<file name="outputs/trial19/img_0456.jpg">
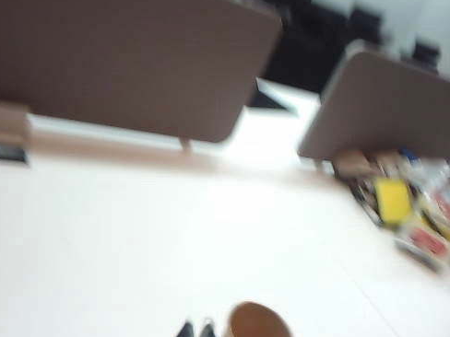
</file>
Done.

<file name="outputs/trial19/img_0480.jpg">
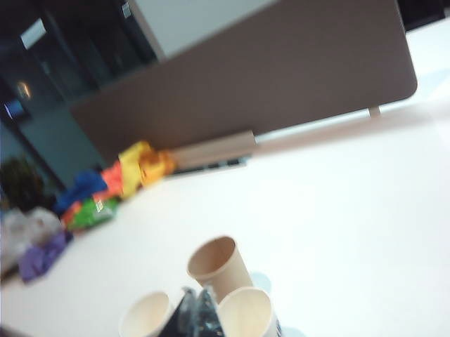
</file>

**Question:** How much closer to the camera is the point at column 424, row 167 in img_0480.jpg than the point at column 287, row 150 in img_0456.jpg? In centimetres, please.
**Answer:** 61.7 centimetres.

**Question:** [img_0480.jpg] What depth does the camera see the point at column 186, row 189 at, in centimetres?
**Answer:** 91.4 centimetres.

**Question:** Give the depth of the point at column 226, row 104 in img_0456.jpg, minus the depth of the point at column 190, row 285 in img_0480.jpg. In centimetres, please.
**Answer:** 33.5 centimetres.

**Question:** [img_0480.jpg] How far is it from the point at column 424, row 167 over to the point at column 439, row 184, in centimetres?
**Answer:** 5.2 centimetres.

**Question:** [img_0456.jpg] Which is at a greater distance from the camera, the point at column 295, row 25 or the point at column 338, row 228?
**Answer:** The point at column 295, row 25.

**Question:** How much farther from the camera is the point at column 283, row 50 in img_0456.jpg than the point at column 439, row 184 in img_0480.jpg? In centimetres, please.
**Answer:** 205.4 centimetres.

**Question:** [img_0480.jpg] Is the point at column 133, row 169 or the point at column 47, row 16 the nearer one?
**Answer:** The point at column 133, row 169.

